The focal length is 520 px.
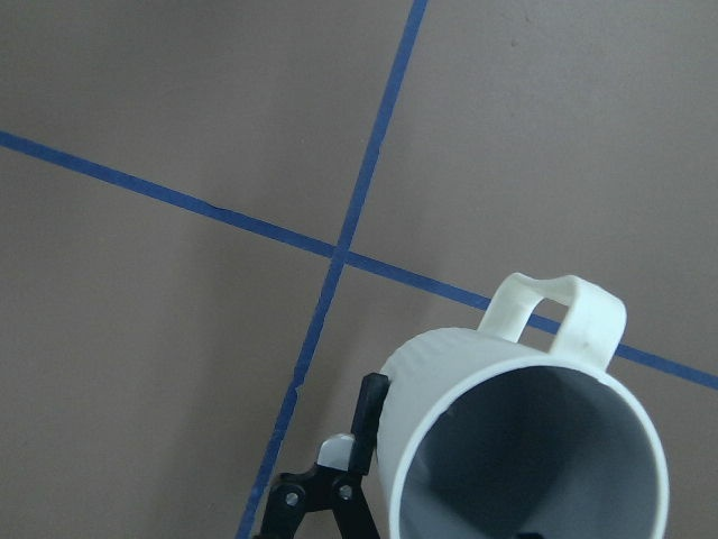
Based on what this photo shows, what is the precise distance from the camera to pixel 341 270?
0.381m

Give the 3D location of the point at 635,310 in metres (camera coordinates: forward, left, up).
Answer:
(0.398, -0.211, -0.029)

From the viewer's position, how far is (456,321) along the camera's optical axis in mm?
388

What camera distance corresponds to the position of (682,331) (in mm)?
401

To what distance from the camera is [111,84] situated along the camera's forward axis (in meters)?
0.363

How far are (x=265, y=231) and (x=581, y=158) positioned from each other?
24.0cm

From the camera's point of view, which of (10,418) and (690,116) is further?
(690,116)

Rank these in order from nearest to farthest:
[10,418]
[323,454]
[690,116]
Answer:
[323,454], [10,418], [690,116]

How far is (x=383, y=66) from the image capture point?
1.233 ft

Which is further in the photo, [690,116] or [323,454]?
[690,116]

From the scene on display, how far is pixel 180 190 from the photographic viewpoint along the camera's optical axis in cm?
37.0

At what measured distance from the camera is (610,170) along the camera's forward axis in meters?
0.391

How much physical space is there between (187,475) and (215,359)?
3.43 inches

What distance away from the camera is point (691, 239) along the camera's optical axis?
1.307 feet

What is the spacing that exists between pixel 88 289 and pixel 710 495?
1.636ft

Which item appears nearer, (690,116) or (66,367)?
(66,367)

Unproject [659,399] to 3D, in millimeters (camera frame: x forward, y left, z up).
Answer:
(403, -232, -98)

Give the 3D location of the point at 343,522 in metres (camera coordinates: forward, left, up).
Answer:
(0.194, 0.006, -0.093)

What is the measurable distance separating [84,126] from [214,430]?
0.234m

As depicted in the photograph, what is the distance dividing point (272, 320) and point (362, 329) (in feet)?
0.218

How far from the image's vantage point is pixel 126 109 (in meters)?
0.365

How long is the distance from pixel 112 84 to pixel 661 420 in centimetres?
47.6

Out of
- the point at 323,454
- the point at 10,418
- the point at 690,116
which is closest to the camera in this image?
the point at 323,454
